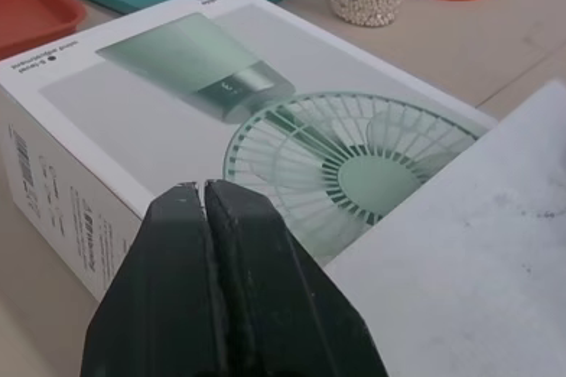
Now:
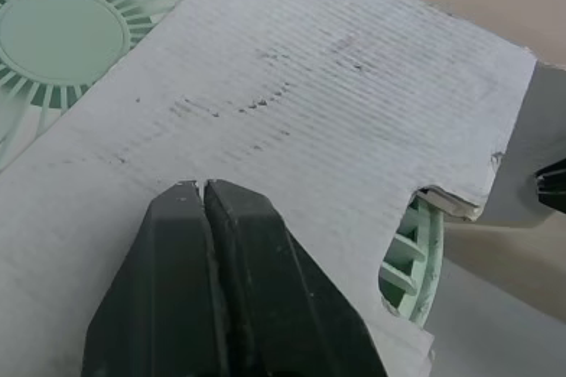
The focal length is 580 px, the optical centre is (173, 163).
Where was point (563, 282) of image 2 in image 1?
out of view
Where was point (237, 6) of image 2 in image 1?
[493, 180]
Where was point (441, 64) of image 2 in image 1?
out of view
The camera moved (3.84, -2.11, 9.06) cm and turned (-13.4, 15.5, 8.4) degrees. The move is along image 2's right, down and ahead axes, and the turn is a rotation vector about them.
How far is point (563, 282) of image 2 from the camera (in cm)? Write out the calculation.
In image 1: out of view, so can't triangulate
Depth by eye: about 20.6 cm
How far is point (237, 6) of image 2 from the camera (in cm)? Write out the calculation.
In image 1: (493, 180)
Lens distortion: small
Without the rotation = (493, 180) rotated by (13.4, -15.5, -8.4) degrees = (306, 15)
Shift in x = 306 - 237 = 69 px
Pixels from centre = 306 - 173 = 133 px
Depth = (focal length * move right - pixels from centre * move ahead) / shift = (580 * 3.84 - 133 * 9.06) / 69 = (2227.2 - 1204.98) / 69 = 1022.22 / 69 = 14.8 cm
